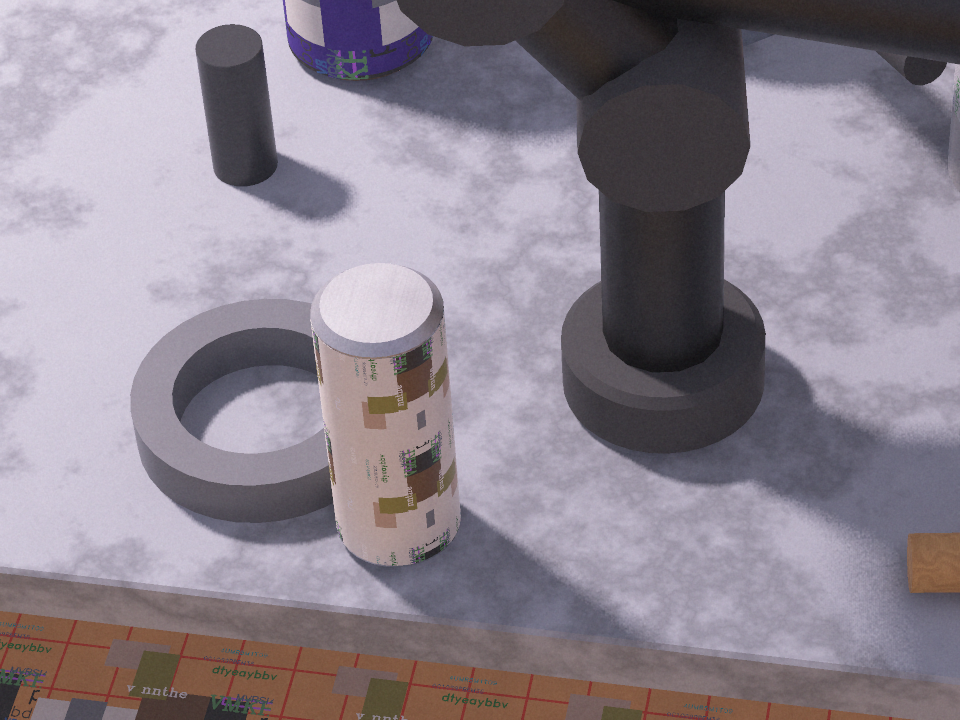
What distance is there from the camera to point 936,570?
1.240 meters

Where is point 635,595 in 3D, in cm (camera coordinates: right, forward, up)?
(6.5, 126.5, -9.8)

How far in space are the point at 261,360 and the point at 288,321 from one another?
0.025 m

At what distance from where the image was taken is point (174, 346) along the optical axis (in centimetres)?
134.6

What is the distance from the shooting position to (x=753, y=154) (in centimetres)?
145.2

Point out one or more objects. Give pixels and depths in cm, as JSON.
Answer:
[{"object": "can", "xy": [387, 413], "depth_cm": 121.0}]

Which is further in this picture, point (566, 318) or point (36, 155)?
point (36, 155)

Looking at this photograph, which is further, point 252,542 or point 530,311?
point 530,311

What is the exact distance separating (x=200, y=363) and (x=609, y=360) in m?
0.184

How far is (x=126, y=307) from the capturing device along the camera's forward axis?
4.592 ft

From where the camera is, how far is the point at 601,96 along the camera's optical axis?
3.897 ft

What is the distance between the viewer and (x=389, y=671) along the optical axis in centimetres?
206.2

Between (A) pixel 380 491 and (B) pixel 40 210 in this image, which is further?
(B) pixel 40 210

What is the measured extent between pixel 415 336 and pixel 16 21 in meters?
0.448

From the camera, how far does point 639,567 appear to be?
1.275 metres

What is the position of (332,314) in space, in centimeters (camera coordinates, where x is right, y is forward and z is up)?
(-5.8, 119.9, 1.8)

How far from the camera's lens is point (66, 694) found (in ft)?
6.763

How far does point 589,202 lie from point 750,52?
0.133 meters
